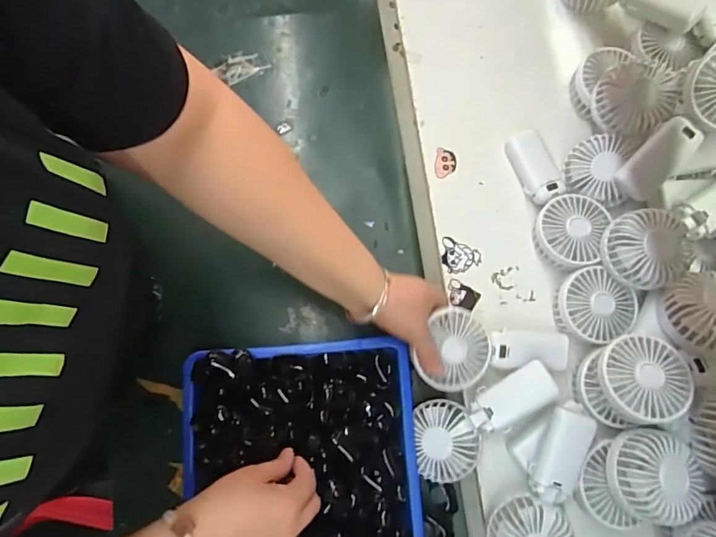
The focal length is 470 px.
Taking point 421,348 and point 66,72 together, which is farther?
point 421,348

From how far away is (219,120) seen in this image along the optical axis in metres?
0.348

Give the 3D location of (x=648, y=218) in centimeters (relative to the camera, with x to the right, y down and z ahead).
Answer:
(31.6, -5.5, 51.5)

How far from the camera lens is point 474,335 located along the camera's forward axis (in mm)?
517

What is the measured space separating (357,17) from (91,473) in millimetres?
664

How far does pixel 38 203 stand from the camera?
222 mm

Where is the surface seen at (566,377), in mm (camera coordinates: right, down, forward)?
(245, 128, 554)

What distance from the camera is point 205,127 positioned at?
0.341 metres

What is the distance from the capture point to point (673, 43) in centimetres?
59.7

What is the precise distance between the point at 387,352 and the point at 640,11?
0.550 m

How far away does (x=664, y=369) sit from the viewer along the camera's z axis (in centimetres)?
48.0

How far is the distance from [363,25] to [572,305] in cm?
47.0

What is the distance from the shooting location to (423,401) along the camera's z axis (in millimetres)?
557

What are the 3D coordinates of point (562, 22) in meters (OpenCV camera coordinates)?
(0.275, -0.331, 0.636)

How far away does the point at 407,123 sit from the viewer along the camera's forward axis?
2.086 ft

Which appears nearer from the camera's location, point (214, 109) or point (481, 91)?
point (214, 109)

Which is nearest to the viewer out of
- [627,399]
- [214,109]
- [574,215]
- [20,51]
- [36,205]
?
[20,51]

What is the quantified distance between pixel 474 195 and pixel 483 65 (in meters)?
0.179

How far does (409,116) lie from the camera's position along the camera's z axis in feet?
2.084

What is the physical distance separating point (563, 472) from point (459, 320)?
187 millimetres

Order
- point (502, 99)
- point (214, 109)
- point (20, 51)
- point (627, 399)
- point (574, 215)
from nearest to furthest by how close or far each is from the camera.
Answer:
point (20, 51) < point (214, 109) < point (627, 399) < point (574, 215) < point (502, 99)

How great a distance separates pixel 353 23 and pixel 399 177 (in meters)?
0.236

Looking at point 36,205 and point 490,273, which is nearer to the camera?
point 36,205
